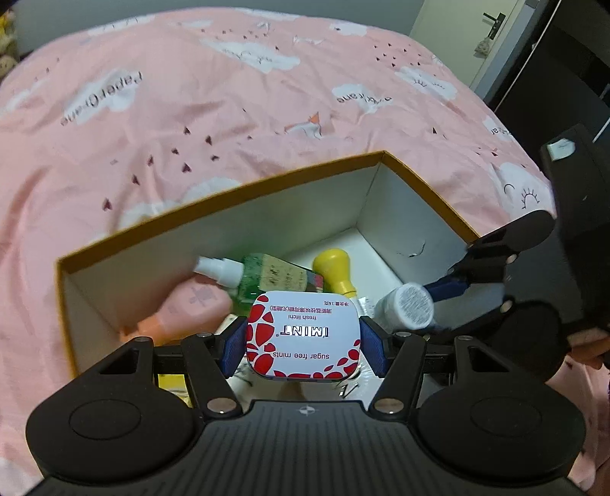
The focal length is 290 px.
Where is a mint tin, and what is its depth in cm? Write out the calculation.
Location: (302, 336)
Opposite edges: (246, 332), (360, 340)
Size in pixels = √((360 − 246)² + (340 − 332)²) = 114 px
Physical size ≈ 5.5 cm
Distance = focal length × physical size / size in pixels = 290 × 5.5 / 114 = 14.0 cm
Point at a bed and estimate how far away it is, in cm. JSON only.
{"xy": [152, 115], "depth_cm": 35.1}
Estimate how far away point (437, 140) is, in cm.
45.5
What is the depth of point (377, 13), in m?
1.612
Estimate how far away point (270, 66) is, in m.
0.526
